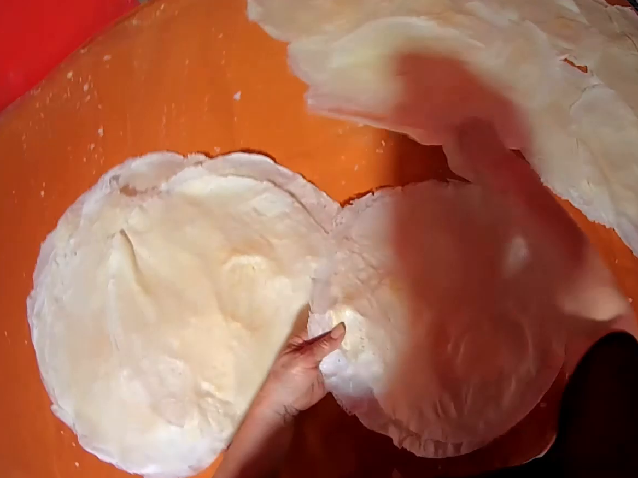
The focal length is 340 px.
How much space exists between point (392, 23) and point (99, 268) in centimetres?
68.4

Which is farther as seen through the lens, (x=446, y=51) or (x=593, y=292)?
(x=446, y=51)

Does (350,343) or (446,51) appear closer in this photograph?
(350,343)

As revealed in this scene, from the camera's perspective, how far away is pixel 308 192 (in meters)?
0.483

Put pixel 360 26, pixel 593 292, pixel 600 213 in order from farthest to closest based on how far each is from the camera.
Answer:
pixel 360 26
pixel 600 213
pixel 593 292

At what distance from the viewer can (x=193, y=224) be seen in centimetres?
45.3

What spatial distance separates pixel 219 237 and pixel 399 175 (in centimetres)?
27.8

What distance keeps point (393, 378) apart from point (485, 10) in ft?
2.559

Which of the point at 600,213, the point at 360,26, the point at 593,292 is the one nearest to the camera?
the point at 593,292

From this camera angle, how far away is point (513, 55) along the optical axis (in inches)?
20.66

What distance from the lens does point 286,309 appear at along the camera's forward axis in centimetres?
42.2

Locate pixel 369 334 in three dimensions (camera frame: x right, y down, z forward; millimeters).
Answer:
(54, 103, 350)

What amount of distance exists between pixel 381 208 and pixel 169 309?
0.320 m

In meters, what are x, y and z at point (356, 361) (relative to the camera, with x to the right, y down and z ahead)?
(0.040, 0.130, 0.337)

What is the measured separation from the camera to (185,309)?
416 millimetres

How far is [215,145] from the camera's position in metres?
0.522

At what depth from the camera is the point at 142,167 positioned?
0.501 m

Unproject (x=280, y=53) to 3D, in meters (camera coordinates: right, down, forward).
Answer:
(-0.074, -0.358, 0.575)

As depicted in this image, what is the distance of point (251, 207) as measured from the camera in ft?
1.528

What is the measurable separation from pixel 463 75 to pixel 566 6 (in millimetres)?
625

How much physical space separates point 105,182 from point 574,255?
0.672 metres

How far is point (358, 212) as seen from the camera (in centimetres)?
44.6

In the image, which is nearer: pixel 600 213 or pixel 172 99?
pixel 600 213
